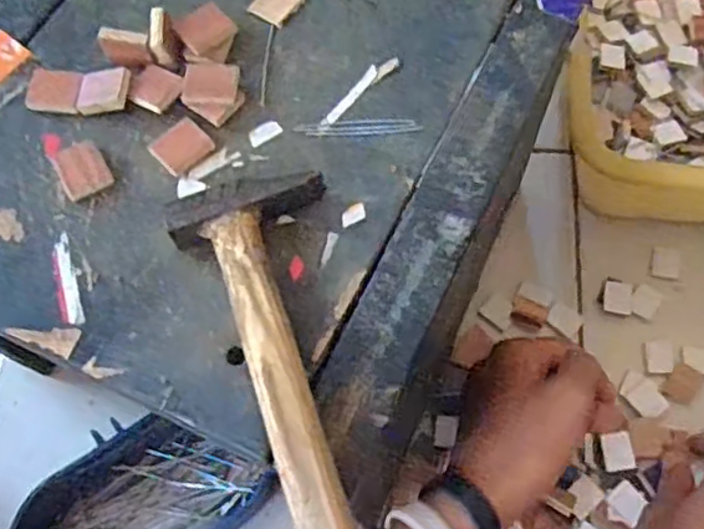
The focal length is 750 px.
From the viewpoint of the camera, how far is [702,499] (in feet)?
1.29

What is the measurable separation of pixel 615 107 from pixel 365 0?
0.26 m

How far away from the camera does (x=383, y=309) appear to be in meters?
0.32

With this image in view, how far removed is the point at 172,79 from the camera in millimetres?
355

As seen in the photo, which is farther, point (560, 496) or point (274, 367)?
point (560, 496)

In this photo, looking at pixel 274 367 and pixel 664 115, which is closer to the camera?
pixel 274 367

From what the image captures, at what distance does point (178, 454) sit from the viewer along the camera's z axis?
0.48m

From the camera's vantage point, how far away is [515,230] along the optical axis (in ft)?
1.79

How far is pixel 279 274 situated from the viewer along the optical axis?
12.70 inches

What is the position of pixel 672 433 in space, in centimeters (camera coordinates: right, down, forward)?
(20.8, 11.0, 47.6)

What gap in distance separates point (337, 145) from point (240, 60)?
0.215 feet

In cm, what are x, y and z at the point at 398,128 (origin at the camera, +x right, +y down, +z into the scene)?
(2.2, -6.4, 35.1)

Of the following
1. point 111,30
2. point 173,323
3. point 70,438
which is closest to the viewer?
point 173,323

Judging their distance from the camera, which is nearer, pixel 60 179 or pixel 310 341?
pixel 310 341

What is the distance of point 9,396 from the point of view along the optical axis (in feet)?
1.71

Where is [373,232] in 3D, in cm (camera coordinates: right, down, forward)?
(1.0, -1.4, 32.9)

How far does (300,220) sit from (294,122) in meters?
0.05

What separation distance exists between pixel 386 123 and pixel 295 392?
138mm

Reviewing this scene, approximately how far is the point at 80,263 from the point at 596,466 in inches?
12.96

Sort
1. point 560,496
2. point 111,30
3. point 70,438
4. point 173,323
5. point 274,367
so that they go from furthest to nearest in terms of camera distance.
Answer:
point 70,438
point 560,496
point 111,30
point 173,323
point 274,367

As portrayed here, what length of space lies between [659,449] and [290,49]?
0.33 m

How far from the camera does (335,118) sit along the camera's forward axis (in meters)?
0.35

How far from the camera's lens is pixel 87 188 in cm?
34.1
